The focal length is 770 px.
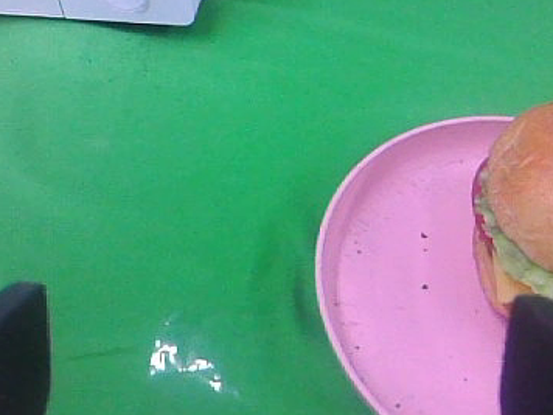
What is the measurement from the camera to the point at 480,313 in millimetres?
424

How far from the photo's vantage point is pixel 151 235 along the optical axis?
0.45 meters

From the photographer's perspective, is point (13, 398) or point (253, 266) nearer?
point (13, 398)

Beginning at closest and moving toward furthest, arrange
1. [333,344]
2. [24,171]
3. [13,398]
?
[13,398], [333,344], [24,171]

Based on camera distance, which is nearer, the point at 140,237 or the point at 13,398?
the point at 13,398

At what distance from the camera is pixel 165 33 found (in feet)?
1.80

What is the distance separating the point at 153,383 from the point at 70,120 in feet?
0.62

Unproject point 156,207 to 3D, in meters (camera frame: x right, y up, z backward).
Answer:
(-0.072, 0.000, -0.465)

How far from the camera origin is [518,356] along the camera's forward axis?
11.8 centimetres

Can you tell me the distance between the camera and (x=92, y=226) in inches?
18.07

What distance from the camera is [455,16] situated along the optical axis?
554 millimetres

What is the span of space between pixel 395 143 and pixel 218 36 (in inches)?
6.39

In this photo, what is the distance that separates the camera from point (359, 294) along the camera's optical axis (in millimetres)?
428

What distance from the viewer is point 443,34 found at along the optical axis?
1.784 ft

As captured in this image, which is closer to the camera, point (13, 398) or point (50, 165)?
point (13, 398)

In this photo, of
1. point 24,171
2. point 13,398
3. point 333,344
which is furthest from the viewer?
point 24,171

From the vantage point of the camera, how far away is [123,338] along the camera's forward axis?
1.375 ft

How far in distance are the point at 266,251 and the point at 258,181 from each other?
0.162 ft

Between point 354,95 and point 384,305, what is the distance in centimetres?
15.3

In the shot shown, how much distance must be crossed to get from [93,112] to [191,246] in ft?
0.41

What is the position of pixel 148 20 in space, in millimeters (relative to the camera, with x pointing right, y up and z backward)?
(-88, 128, -525)

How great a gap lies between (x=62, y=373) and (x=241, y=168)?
156 millimetres

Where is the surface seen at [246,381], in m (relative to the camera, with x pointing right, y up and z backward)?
(-0.015, -0.088, -0.404)
